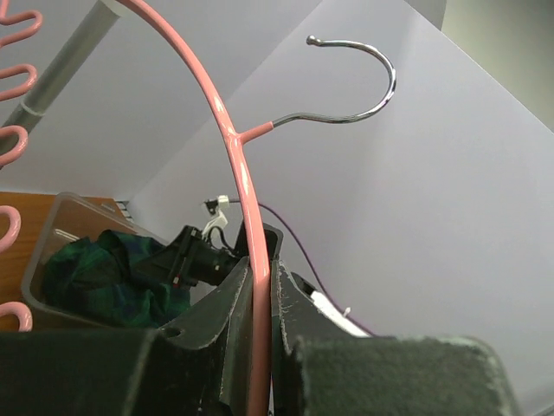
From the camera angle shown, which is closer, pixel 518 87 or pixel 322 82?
pixel 322 82

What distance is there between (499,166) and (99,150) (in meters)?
0.903

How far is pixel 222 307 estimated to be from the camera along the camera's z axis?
90 millimetres

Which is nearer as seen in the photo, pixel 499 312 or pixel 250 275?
pixel 250 275

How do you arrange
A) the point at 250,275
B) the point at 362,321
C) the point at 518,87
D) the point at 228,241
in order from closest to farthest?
the point at 250,275 < the point at 362,321 < the point at 228,241 < the point at 518,87

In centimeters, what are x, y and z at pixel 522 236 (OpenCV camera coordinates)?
(49.5, 5.2, 68.9)

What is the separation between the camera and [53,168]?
0.752 m

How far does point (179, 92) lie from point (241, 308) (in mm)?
816

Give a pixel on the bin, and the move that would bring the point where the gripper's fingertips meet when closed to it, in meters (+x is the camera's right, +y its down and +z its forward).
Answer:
[39, 260], offset (-0.409, 0.060, 0.423)

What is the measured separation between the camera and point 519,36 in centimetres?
145.3

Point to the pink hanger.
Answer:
[227, 130]

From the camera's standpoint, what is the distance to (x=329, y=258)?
2.712ft

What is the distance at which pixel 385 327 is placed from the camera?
773mm

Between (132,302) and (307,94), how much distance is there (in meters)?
0.632

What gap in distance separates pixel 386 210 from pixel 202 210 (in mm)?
498

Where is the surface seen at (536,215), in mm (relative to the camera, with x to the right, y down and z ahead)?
(519, 9, 682)

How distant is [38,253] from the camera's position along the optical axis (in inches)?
22.52

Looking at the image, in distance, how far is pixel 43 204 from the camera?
0.767 meters

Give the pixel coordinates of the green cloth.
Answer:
(95, 277)

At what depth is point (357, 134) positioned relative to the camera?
2.684 ft
